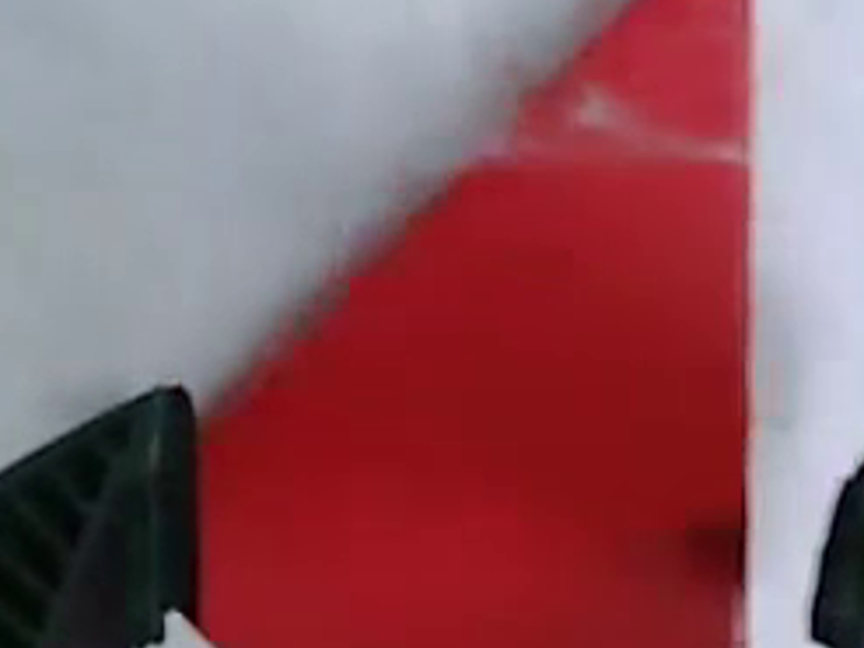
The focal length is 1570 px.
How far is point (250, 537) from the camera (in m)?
0.123
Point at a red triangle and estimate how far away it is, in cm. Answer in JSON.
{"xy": [473, 488], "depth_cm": 12.1}
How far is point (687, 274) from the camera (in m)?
0.116
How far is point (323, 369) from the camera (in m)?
0.120
